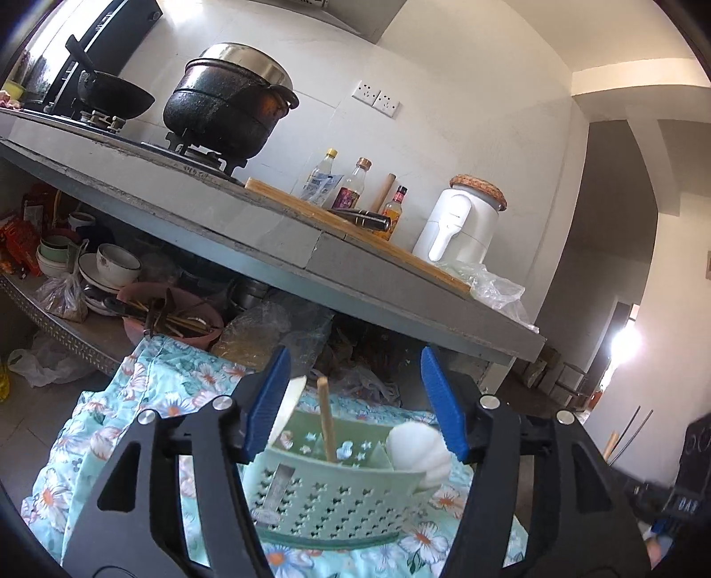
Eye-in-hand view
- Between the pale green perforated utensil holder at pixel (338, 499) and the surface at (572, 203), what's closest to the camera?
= pale green perforated utensil holder at pixel (338, 499)
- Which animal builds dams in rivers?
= The beaver.
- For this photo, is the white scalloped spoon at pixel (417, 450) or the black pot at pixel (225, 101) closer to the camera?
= white scalloped spoon
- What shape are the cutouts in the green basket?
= Small stars.
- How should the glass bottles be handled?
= Grip gently and keep upright.
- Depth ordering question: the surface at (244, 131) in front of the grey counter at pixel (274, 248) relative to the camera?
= No.
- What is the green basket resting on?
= It rests on a surface covered with a light blue floral cloth.
